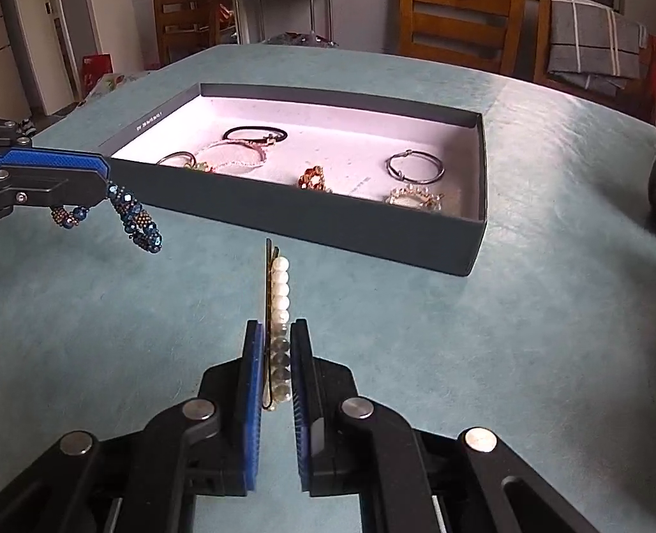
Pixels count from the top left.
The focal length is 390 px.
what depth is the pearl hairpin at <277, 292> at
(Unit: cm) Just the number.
13.5
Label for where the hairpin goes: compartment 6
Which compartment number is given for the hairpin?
The hairpin goes in compartment 6.
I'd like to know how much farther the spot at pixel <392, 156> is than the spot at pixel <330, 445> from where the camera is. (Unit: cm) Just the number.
24.5
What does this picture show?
Black robotic grippers work over a blue-green tabletop, with small hair accessories and a shallow dark box, and wooden chairs stand in the background.
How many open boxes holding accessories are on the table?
Just one.
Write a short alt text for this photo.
A gripper reaches toward a pearl hairpin in front of an open box of hair ties and jewelry on a table.
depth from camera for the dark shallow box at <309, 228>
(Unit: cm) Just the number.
24.0
